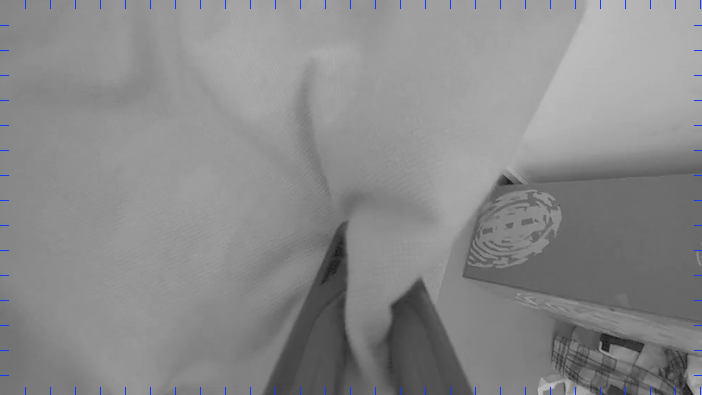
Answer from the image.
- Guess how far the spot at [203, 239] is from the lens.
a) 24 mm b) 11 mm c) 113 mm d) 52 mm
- c)
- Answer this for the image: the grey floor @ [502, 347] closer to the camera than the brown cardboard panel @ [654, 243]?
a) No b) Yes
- a)
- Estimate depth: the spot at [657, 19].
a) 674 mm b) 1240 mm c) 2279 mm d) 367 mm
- d)
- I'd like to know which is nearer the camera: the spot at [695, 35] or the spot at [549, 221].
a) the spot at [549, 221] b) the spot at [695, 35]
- b)
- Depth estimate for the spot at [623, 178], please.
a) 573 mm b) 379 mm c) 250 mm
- a)
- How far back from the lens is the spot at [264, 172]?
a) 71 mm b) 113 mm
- b)
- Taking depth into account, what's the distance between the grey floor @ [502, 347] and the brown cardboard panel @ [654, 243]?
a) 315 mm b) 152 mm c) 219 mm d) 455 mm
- d)
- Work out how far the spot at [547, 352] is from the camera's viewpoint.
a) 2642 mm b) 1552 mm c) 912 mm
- c)
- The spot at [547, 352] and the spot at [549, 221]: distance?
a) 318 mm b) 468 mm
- b)
